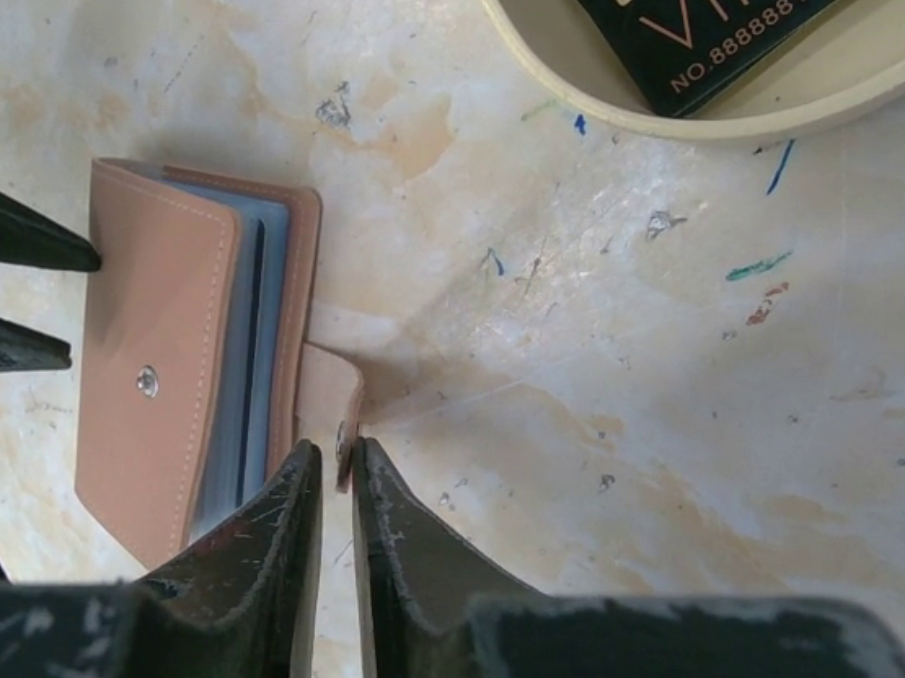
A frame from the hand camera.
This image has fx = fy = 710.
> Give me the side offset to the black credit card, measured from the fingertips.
6 cm right
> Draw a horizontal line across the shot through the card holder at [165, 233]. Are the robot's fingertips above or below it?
below
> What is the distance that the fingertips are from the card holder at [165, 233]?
7 cm
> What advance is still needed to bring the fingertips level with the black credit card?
4 cm
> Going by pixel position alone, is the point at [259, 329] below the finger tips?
no
